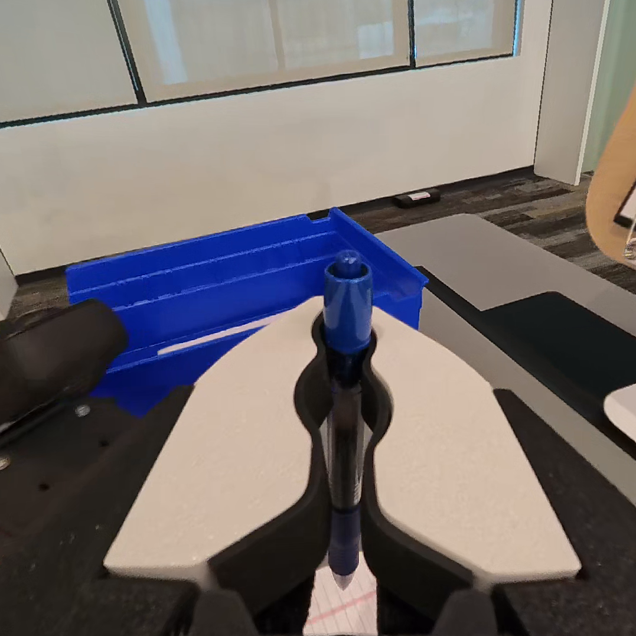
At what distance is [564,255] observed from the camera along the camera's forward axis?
222.6cm

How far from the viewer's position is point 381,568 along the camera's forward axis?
0.231 feet

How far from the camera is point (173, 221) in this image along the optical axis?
110.98 inches

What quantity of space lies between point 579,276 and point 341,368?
1.734ft

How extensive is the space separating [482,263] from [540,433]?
1.824ft

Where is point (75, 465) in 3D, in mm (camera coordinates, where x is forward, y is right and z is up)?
(222, -110, -69)

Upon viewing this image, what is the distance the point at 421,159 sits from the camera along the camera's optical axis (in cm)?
312.2

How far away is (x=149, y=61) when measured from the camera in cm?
252.7

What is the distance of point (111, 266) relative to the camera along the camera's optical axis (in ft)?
1.615

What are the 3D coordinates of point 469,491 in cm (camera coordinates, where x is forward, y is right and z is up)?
(7.0, 2.4, -2.7)

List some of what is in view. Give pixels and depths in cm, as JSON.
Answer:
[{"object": "ribbed blue bin", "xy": [222, 289], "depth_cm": 52.4}, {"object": "pen", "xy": [345, 430], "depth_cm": 12.4}]

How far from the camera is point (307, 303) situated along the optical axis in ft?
0.410

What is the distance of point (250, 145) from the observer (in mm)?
2775
